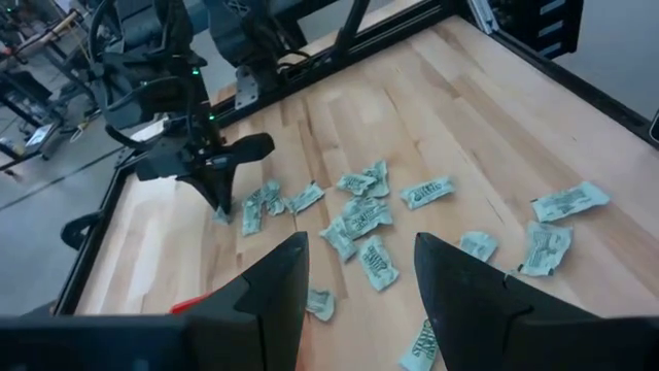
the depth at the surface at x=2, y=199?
3221 millimeters.
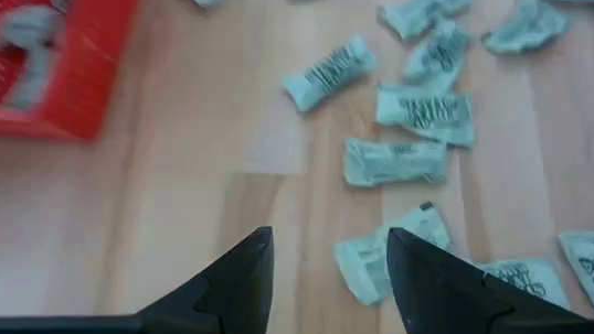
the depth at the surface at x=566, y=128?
200 millimeters.
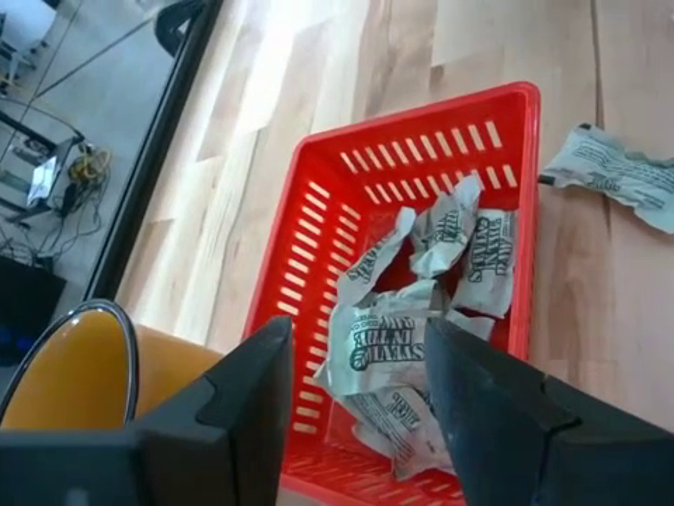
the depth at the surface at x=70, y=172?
2729 millimeters.
